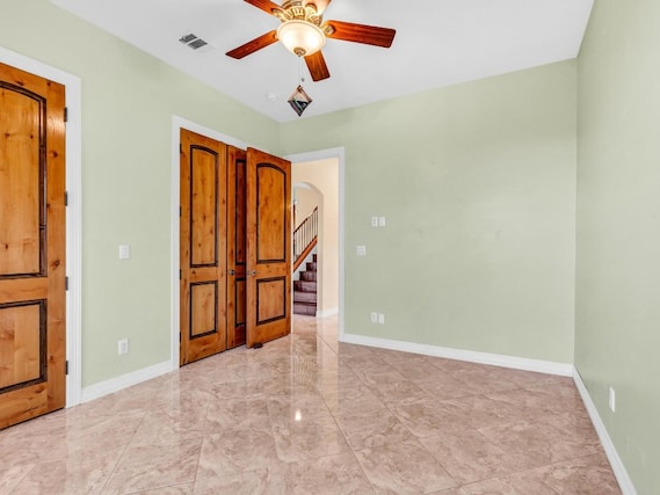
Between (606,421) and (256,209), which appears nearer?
(606,421)

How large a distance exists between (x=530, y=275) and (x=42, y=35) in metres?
4.55

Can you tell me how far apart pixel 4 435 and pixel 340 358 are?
272 cm

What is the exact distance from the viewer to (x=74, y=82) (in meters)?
2.75

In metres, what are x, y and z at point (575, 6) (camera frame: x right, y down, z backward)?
(1.84, -1.80, -2.57)

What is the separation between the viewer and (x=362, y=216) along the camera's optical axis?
4423mm

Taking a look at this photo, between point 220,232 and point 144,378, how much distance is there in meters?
1.65

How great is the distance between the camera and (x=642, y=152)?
5.17 ft

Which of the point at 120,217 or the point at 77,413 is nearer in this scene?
the point at 77,413

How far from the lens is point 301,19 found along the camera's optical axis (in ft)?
7.45

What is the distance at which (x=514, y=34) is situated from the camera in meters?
2.93

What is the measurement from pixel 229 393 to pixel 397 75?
349 centimetres

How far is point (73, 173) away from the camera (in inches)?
107

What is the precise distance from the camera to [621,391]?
183cm

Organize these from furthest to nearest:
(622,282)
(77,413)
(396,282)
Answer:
(396,282)
(77,413)
(622,282)

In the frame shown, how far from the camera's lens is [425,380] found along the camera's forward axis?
3.21 metres

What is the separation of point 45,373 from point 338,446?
2.17 m

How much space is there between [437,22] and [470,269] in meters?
2.35

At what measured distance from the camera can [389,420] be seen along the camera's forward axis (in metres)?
2.48

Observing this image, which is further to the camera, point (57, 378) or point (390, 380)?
point (390, 380)

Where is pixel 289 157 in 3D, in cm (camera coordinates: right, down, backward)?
(-57, -128, -496)

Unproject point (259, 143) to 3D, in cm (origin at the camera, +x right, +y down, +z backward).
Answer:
(-94, -140, -469)

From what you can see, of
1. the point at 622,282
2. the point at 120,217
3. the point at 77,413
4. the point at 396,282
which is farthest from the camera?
the point at 396,282
